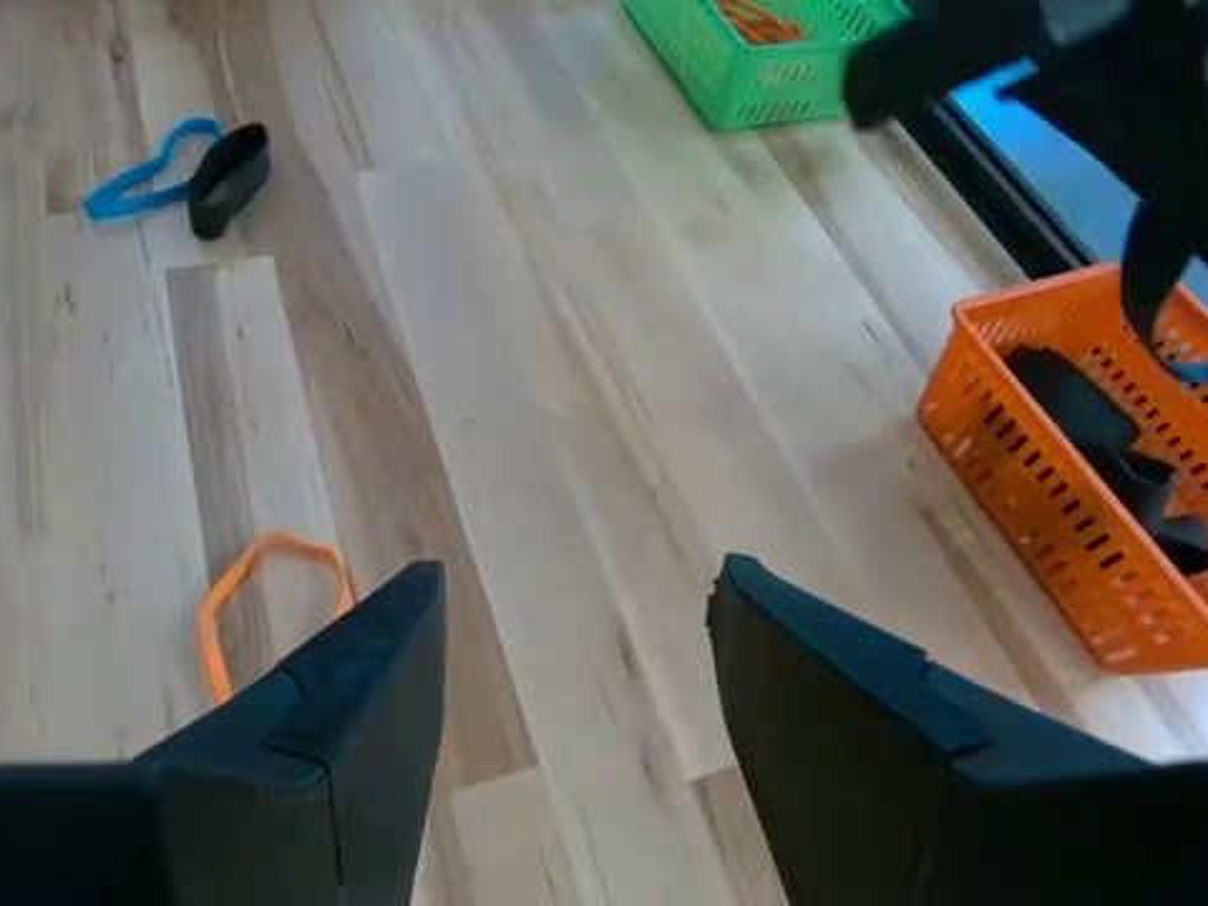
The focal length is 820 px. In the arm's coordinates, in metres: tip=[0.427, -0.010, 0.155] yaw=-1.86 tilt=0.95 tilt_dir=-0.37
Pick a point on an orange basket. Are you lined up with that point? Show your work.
Orange basket: pixel (1158, 620)
Going straight down, the gripper lands at: (484, 814)
Gap right in the picture ≈ 0.220 m
Gap up in the picture ≈ 0.058 m
Picture right, in the arm's axes = (cos(yaw), sin(yaw)) = (cos(-1.86), sin(-1.86)) = (-0.285, -0.958)
Picture up, in the arm's axes = (-sin(yaw), cos(yaw)) = (0.958, -0.285)
Move = gap right · picture right + gap up · picture up = 0.220 · (-0.285, -0.958) + 0.058 · (0.958, -0.285) = (-0.007, -0.227) m
New position = tip + move = (0.427, -0.010) + (-0.007, -0.227) = (0.420, -0.237) m
Distance to move = √((-0.007)² + (-0.227)²) = 0.227 m
Lined up (within 0.02 m)? 0.227 ≥ 0.02, so no
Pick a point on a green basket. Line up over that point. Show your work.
Green basket: pixel (756, 84)
Going straight down, the gripper lands at: (484, 814)
Gap right in the picture ≈ 0.127 m
Gap up in the picture ≈ 0.338 m
Picture right, in the arm's axes = (cos(yaw), sin(yaw)) = (cos(-1.86), sin(-1.86)) = (-0.285, -0.958)
Picture up, in the arm's axes = (-sin(yaw), cos(yaw)) = (0.958, -0.285)
Move = gap right · picture right + gap up · picture up = 0.127 · (-0.285, -0.958) + 0.338 · (0.958, -0.285) = (0.288, -0.218) m
New position = tip + move = (0.427, -0.010) + (0.288, -0.218) = (0.715, -0.228) m
Distance to move = √(0.288² + (-0.218)²) = 0.361 m
Lined up before moving (within 0.02 m)? 0.361 ≥ 0.02, so no
